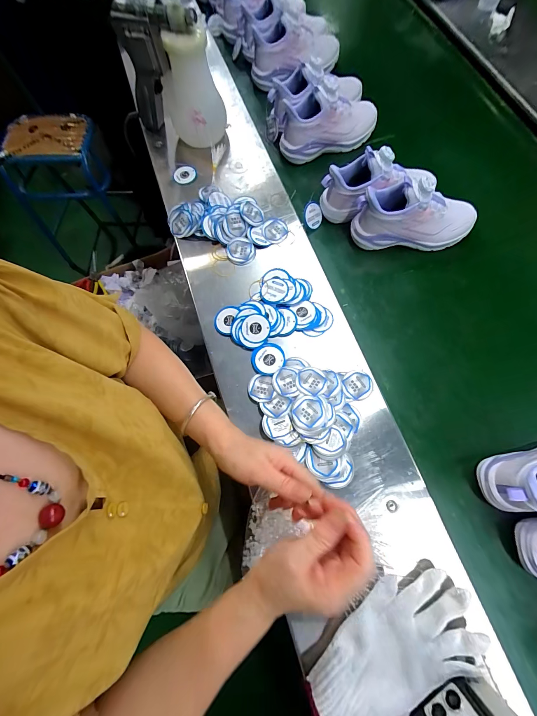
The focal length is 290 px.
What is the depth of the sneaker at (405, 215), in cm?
52.0
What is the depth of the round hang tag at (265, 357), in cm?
47.3
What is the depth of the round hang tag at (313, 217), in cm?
57.3
